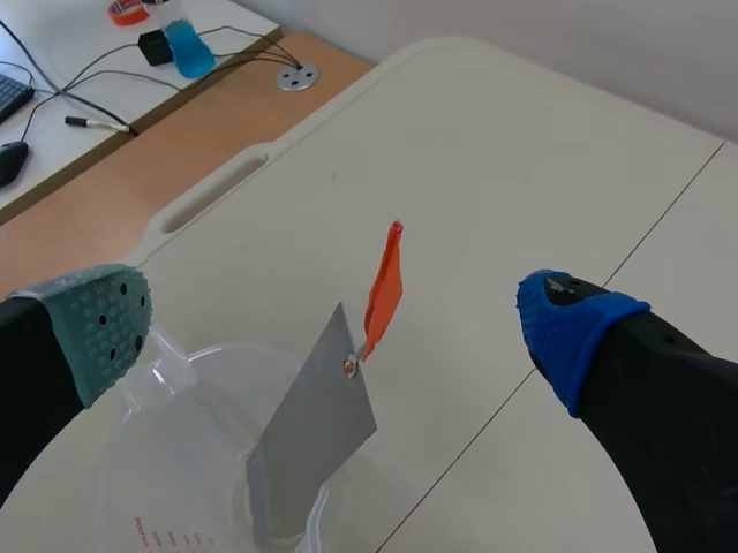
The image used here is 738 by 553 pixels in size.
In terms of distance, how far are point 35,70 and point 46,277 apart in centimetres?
52.7

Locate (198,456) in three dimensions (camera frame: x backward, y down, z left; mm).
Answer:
(-218, 89, 86)

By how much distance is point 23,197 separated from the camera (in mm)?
706

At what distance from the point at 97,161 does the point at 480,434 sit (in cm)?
77.8

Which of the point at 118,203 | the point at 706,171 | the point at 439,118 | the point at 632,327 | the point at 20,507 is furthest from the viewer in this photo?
the point at 118,203

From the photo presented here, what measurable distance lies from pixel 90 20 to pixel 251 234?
0.960 m

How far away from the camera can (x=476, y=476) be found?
236 millimetres

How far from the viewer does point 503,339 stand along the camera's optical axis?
10.68 inches

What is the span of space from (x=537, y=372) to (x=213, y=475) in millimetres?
185

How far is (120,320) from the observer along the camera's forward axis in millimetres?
98

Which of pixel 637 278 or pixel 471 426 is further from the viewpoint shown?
pixel 637 278

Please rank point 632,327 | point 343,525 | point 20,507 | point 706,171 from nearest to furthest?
point 632,327, point 343,525, point 20,507, point 706,171

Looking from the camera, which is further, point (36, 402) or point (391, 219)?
point (391, 219)

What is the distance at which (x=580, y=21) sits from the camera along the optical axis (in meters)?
0.474

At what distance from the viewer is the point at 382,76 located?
406mm

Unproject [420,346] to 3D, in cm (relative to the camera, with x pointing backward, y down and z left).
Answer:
(-27.6, 4.4, -2.7)

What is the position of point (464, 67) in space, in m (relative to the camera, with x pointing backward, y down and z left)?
(-0.398, -0.183, -0.079)

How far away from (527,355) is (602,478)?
0.073 metres

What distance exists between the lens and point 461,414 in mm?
253

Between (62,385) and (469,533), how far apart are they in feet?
0.673

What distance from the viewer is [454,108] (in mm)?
374

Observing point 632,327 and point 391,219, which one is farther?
point 391,219

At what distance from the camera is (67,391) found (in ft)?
0.282
